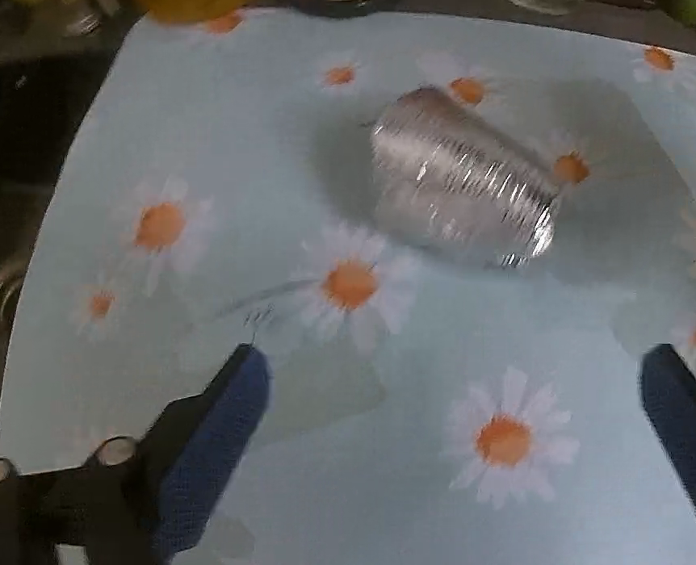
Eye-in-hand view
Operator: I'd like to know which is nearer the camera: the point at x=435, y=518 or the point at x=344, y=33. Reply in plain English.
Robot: I'd say the point at x=435, y=518.
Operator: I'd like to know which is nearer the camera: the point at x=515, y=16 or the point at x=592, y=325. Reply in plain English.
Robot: I'd say the point at x=592, y=325.
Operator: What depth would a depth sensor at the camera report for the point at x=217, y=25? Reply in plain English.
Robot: 0.302 meters from the camera.
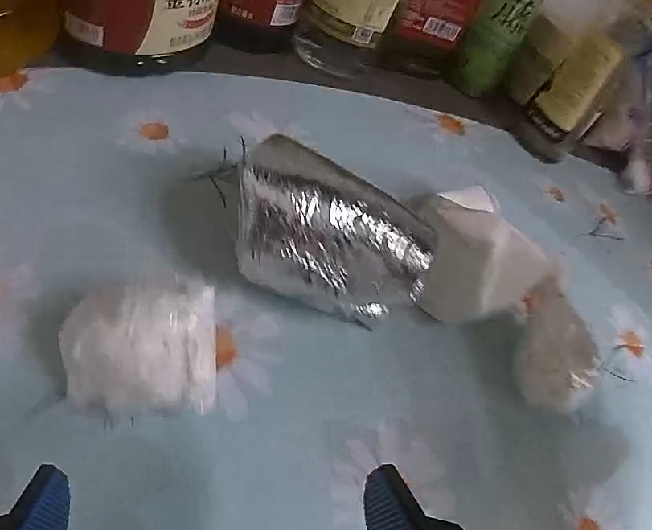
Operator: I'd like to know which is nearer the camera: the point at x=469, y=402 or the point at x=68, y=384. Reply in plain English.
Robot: I'd say the point at x=68, y=384.
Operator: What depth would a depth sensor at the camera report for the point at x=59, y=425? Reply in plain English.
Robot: 0.155 meters from the camera.
